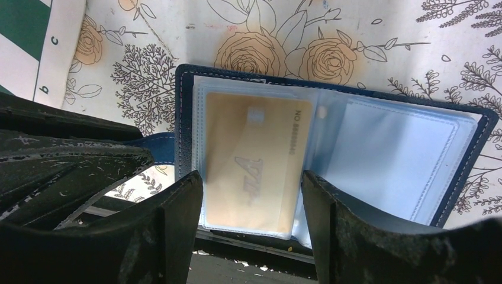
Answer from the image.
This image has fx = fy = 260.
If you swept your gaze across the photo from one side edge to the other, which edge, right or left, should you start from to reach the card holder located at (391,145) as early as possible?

Right

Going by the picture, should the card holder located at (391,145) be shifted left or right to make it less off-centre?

Left

